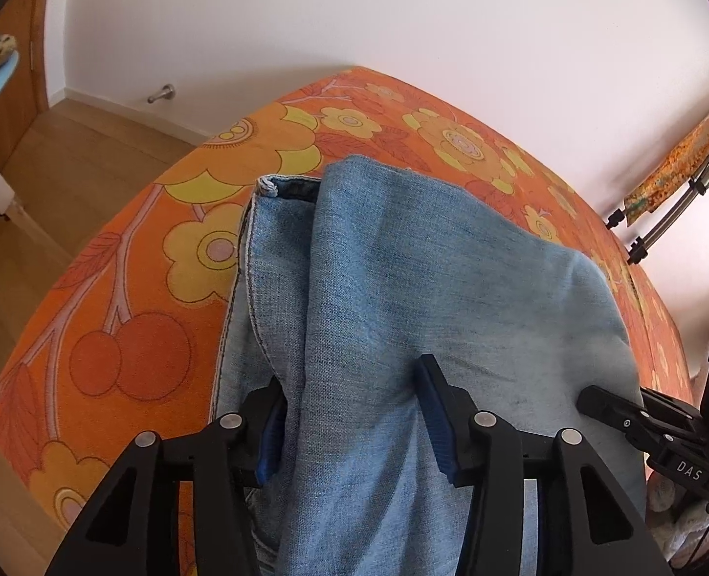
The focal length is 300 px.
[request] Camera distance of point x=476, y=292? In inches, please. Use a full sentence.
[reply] Point x=476, y=292 sits 5.2 inches from the camera.
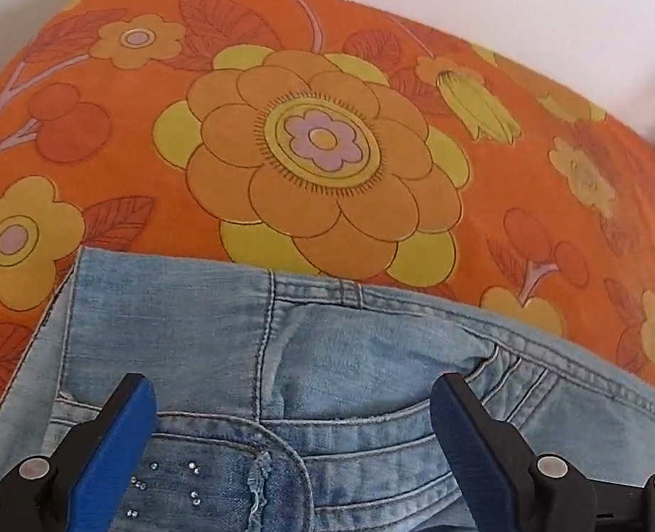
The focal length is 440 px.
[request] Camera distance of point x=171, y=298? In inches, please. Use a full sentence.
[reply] Point x=171, y=298 sits 6.0 inches from the camera.
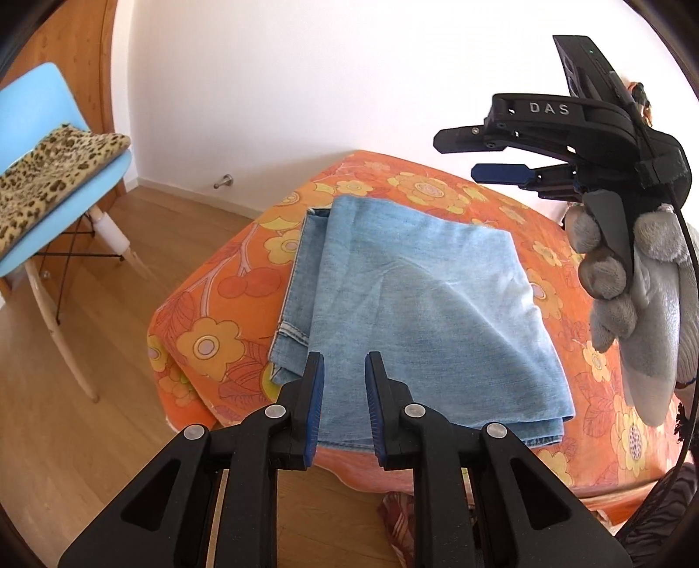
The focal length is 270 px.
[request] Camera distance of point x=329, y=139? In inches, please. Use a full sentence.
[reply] Point x=329, y=139 sits 26.4 inches from the camera.
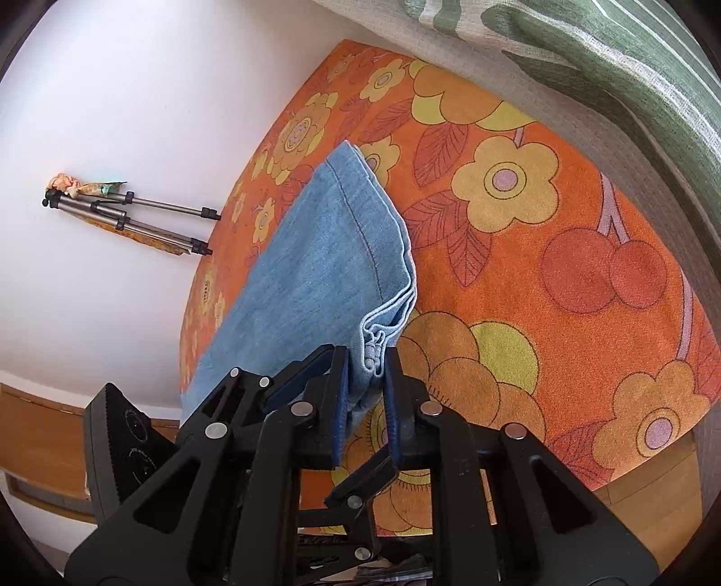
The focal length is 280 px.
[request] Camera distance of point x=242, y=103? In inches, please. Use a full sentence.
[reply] Point x=242, y=103 sits 17.1 inches from the camera.
